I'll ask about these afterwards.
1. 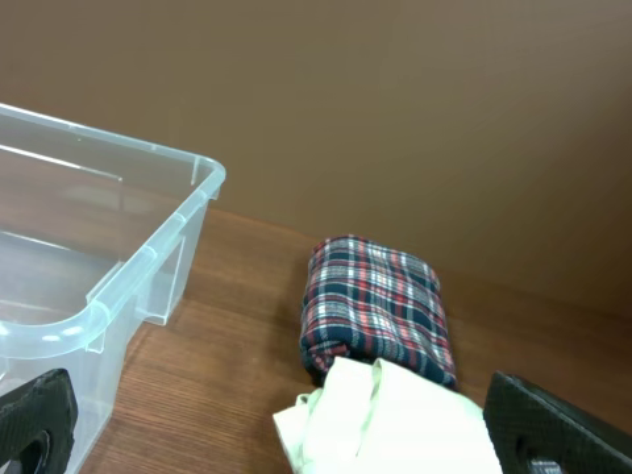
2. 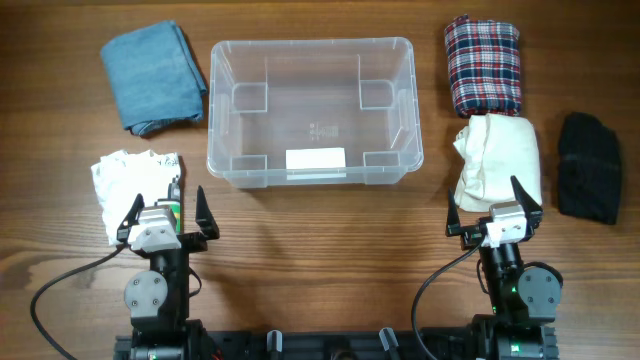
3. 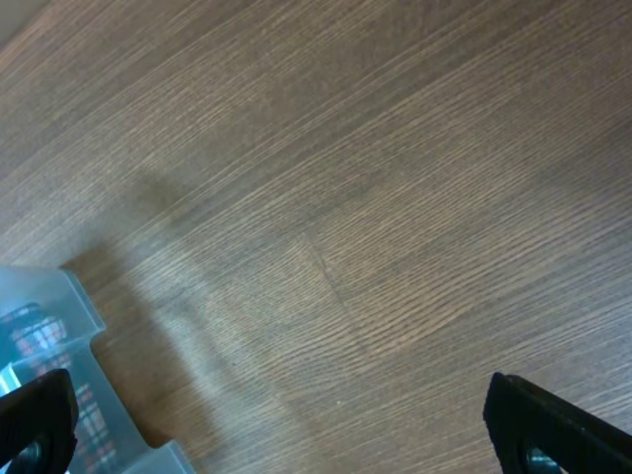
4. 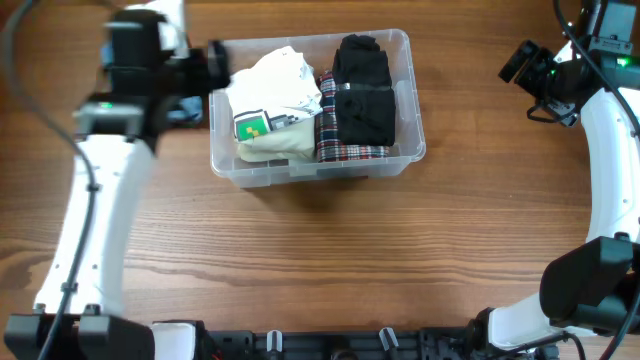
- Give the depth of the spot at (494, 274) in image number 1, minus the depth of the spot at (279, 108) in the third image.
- 34.2 centimeters
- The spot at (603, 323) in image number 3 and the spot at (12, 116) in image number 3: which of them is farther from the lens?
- the spot at (12, 116) in image number 3
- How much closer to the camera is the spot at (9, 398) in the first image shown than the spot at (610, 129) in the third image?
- 19.2 centimeters
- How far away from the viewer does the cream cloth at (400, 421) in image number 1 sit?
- approx. 27.4 centimeters
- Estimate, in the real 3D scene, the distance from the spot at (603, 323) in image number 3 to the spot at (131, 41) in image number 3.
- approx. 38.6 centimeters
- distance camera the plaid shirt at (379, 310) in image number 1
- approx. 40.5 centimeters
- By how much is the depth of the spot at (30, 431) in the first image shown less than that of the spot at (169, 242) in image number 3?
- 24.7 centimeters
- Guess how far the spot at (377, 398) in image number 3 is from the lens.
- approx. 29.1 centimeters
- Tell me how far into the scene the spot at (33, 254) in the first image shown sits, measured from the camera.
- approx. 41.0 centimeters
